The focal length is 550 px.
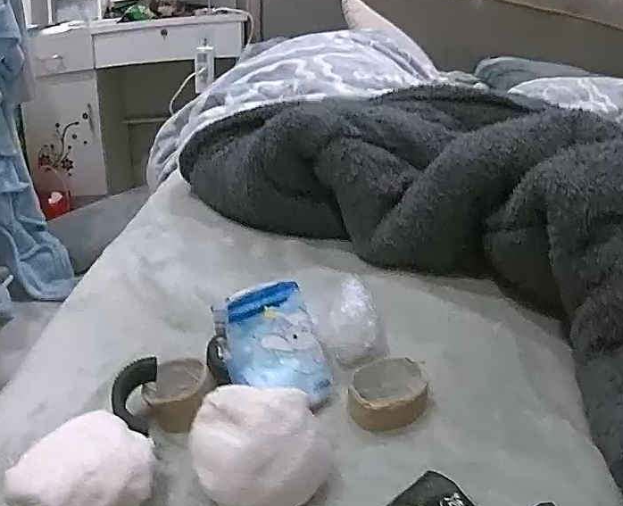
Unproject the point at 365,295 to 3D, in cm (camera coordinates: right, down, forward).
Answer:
(3.7, 2.9, 37.0)

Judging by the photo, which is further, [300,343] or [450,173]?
[450,173]

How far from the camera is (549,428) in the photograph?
0.295m

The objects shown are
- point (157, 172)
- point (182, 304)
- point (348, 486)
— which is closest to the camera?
point (348, 486)

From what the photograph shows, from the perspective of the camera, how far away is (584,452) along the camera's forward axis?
27.3cm

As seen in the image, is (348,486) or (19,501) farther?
(348,486)

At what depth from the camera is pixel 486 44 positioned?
1725 millimetres

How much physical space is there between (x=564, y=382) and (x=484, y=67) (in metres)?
1.620

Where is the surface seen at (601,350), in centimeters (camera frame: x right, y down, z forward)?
(19.1, 5.7, 32.0)

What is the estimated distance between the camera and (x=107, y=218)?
157.8cm

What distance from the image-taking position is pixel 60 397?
0.316m

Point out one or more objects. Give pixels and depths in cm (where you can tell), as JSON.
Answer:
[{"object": "clear bag", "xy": [352, 324]}, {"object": "dressing table", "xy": [146, 47], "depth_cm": 160.3}]

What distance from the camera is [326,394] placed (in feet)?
1.030

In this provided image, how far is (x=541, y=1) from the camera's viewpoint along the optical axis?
1.679 m

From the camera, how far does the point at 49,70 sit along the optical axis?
5.211 feet

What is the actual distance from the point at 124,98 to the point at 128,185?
1.119 feet

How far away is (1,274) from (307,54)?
3.101ft

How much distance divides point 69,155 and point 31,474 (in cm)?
172.5
